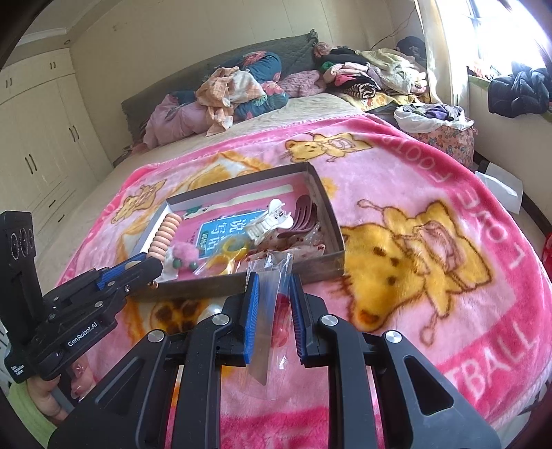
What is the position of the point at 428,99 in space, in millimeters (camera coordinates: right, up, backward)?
(1186, 975, -1075)

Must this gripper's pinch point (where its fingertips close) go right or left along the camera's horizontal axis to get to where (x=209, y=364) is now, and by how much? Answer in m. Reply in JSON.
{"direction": "left", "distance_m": 0.021}

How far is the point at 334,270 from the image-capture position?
210 millimetres

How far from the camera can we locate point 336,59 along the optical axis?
1.234m

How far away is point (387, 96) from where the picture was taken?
117.3 cm

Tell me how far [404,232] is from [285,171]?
0.761 feet

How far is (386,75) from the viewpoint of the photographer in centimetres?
109.4

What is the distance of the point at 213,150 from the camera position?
696 millimetres

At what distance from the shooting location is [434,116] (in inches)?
33.98

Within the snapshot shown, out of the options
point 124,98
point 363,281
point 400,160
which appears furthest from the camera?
point 124,98

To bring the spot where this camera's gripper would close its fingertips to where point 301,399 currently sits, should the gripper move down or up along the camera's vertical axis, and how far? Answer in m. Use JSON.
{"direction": "down", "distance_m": 0.106}

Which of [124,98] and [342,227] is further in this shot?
[124,98]

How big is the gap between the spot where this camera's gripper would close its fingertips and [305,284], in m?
0.100

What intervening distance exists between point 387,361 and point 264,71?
1464mm

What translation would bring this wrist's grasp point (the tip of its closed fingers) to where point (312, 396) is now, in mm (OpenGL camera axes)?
(30, -102, -1)

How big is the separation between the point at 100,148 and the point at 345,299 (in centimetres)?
331.4

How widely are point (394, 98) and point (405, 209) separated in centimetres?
146.7

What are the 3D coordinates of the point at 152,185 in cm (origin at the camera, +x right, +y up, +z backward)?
(-40.7, 13.9, -61.8)

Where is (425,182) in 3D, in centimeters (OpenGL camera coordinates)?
(26.1, 7.6, -29.2)

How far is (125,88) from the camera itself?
1.659 metres

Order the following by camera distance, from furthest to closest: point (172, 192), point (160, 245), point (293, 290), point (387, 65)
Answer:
point (387, 65) > point (172, 192) > point (160, 245) > point (293, 290)

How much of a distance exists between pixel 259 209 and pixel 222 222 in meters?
0.065

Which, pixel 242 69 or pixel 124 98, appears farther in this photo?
pixel 124 98

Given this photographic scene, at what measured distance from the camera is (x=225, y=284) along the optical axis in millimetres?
217

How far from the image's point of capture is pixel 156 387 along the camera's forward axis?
0.144 feet

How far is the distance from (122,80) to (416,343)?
305.0cm

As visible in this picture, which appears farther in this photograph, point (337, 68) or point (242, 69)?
point (337, 68)
